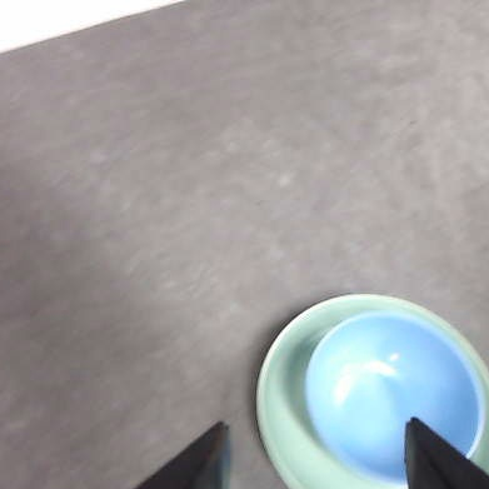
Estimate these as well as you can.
fingertip plane to the bowl at 392,392 - 31.5 centimeters
the bowl at 392,392 left/right from fingers - 6.0 centimeters to the right
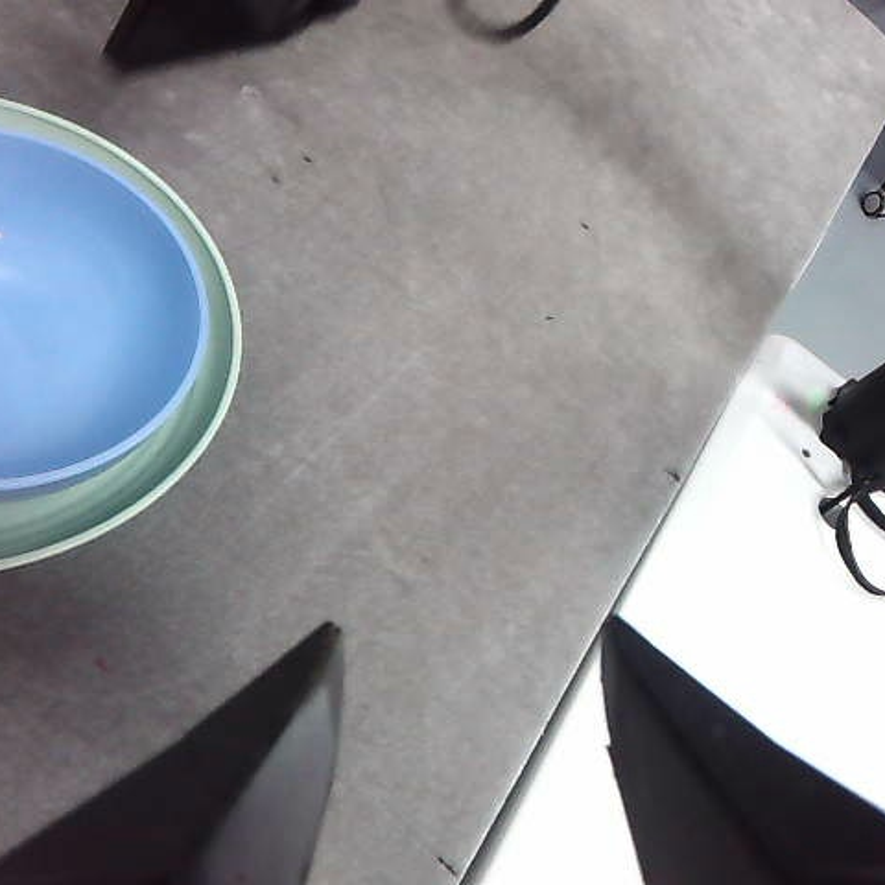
fingertip plane to the bowl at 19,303 - 21.0 centimeters
the bowl left/right from fingers - 17.2 centimeters to the left
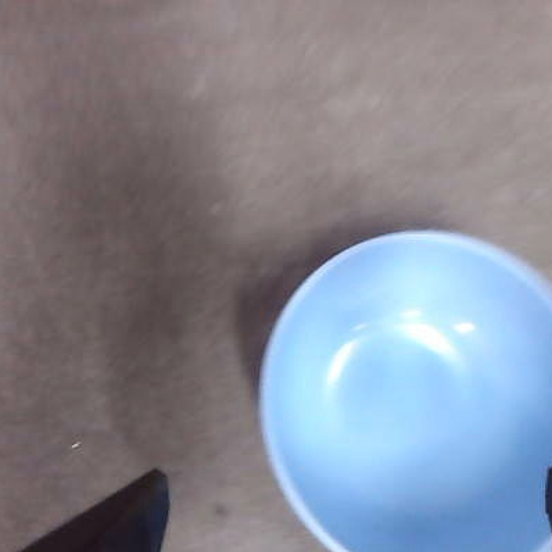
fingertip plane to the blue bowl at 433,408 - 14.9 centimeters
the blue bowl left/right from fingers - 3.2 centimeters to the right
